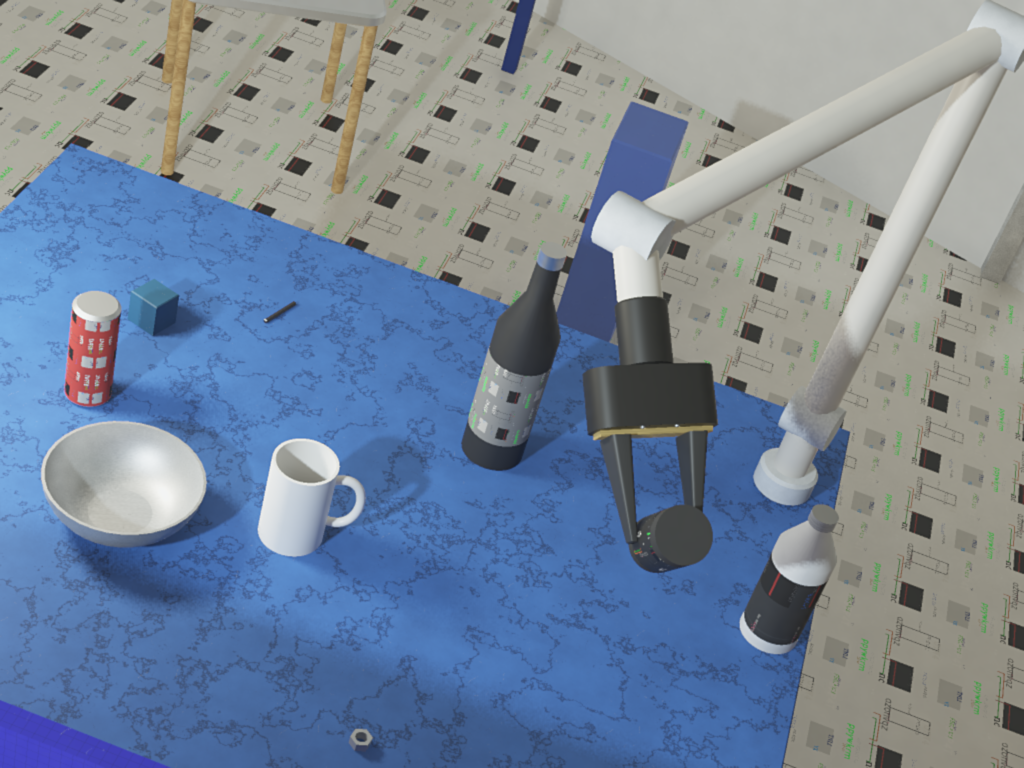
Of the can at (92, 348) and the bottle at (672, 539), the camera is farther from the can.
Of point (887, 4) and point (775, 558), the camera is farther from point (887, 4).
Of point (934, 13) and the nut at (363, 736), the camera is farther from point (934, 13).
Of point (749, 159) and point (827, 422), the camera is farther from point (827, 422).
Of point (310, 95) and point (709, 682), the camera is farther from point (310, 95).
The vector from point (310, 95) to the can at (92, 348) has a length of 2.39 metres.
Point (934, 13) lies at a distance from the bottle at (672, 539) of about 2.90 metres.
